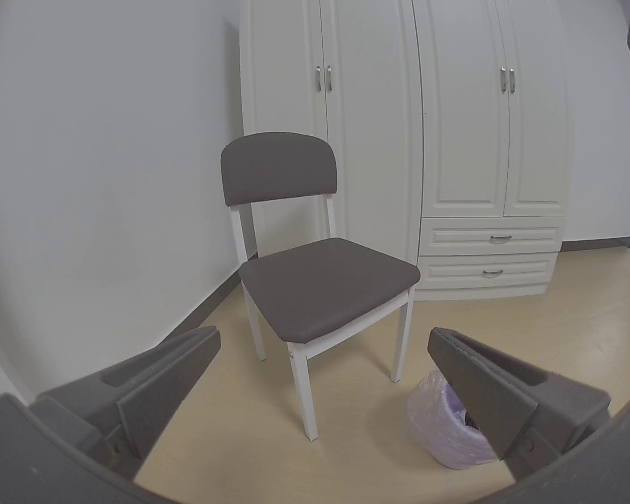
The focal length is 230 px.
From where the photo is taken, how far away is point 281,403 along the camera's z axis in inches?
27.13

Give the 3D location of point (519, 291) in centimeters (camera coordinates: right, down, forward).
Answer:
(107.9, 24.6, 98.0)

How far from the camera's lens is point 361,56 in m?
0.72

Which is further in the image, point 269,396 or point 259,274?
point 269,396

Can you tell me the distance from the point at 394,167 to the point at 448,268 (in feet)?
1.79

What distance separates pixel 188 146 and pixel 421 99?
103.0 cm

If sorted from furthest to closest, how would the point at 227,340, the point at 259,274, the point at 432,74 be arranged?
the point at 227,340, the point at 432,74, the point at 259,274

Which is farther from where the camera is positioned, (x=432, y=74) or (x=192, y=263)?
(x=192, y=263)

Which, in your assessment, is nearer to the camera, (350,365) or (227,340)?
(350,365)

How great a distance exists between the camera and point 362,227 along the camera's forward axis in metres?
1.03

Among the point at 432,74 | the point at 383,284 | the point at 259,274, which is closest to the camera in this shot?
the point at 383,284

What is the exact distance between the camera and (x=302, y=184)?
71.2cm

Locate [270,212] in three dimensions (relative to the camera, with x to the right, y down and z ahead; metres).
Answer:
(-0.215, -0.186, 1.081)

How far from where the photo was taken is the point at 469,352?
0.217 feet

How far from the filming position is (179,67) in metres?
0.72

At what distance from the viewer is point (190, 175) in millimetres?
934

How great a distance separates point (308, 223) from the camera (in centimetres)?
106.7

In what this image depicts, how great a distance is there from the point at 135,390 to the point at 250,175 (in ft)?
2.08

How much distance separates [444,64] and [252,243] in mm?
1400

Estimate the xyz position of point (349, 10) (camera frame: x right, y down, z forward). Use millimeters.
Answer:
(139, -991, 636)

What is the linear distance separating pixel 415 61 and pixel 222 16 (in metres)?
1.14

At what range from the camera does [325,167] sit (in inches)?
29.21

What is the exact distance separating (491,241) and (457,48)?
861mm
